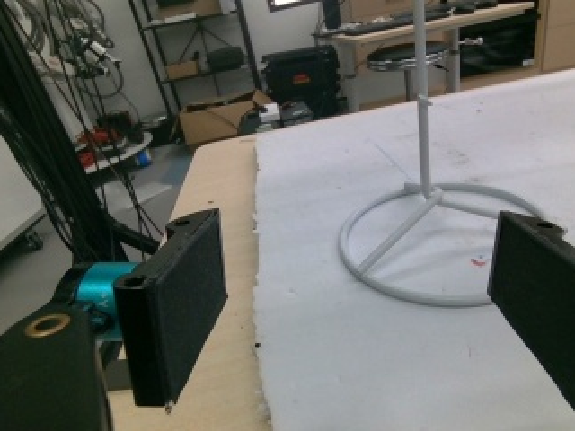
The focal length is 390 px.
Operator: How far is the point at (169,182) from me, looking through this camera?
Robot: The depth is 2.416 m.
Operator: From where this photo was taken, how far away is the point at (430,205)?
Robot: The point at (430,205) sits about 0.243 m away.
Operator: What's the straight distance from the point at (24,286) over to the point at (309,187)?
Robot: 1.732 m
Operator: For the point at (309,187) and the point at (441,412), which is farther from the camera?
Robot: Looks like the point at (309,187).
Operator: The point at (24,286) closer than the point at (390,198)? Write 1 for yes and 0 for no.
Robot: 0
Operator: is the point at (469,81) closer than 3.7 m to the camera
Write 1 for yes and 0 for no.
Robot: 1
